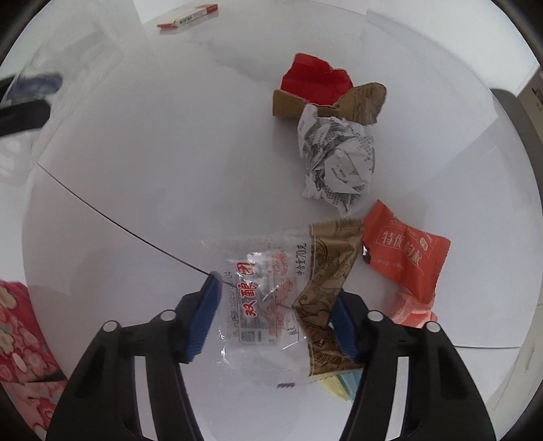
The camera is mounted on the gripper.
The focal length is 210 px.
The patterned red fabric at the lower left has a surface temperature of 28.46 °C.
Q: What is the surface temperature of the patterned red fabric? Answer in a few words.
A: 28.46 °C
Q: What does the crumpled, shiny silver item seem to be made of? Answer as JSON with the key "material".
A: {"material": "foil"}
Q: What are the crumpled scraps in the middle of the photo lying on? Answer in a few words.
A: On a white tabletop
Q: Depth to the torn red carton at 315,84, please. (Unit: centimeters) Return JSON.
A: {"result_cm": 15.5}
Q: Tell me the distance between the torn red carton at 315,84 and the spot at 339,159. (Unit: centimeters) Return JSON.
A: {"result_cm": 9.5}
Q: Which object, the spot at pixel 394,96 or the spot at 404,251, has more distance to the camera? Return JSON.
A: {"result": "spot at pixel 394,96"}
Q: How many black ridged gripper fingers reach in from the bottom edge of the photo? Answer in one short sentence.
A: There are two black ridged gripper fingers.
Q: Can you tell me whether the spot at pixel 407,102 or the spot at pixel 98,236 is closer to the camera? Return JSON.
A: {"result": "spot at pixel 98,236"}
